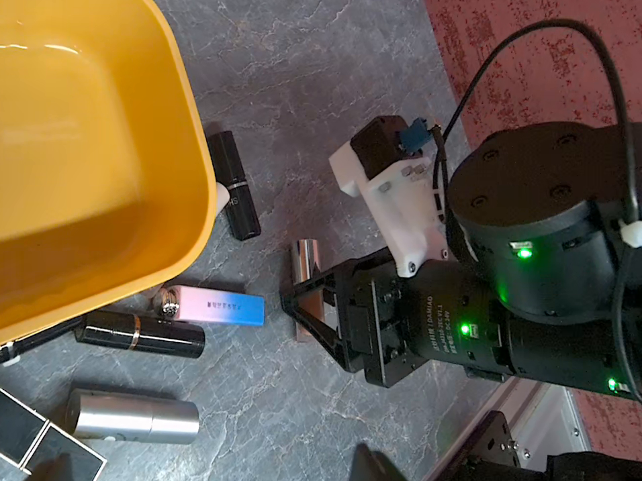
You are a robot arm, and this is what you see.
Point (247, 446) appears at a camera distance of 31.6 cm.
distance from point (95, 304) to point (289, 84) is roughly 28.7 cm
Point (289, 84) and point (369, 83) differ in depth, and the closer of them is point (289, 84).
Seen from the camera, point (61, 68) lies at a depth of 24.6 cm.
By my estimate, point (95, 304) is 18.6 cm from the camera.
Looking through the camera, point (90, 30) is about 24.1 cm away.
